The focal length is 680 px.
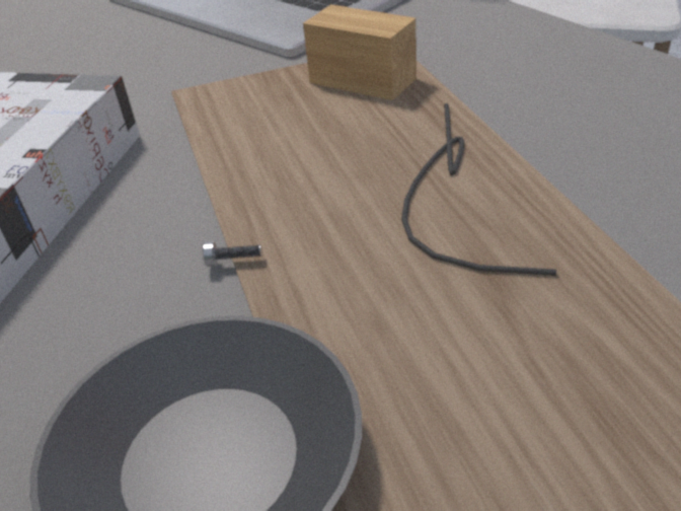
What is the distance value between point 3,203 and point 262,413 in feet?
0.69

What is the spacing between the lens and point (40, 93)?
51.6 centimetres

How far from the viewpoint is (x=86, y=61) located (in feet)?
2.27

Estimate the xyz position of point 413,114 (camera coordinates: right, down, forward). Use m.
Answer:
(0.060, -0.115, 0.554)

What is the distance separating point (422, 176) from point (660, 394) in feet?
0.72

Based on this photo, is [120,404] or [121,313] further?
[121,313]

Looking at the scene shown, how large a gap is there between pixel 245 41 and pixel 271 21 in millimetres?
38

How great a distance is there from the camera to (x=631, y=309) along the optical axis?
36.8 cm

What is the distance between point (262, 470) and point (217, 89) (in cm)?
40.0

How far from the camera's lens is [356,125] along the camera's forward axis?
1.794 ft

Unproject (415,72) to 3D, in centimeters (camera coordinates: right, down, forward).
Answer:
(6.6, -16.1, 59.9)

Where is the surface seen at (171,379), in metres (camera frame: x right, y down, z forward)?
(-0.084, 0.062, 0.344)

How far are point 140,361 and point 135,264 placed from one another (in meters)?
0.11

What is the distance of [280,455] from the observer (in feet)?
1.02

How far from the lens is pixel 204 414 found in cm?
33.3

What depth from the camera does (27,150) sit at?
0.45 meters

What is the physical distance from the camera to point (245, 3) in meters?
0.75

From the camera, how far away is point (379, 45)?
1.802 ft

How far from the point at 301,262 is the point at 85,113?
199 millimetres
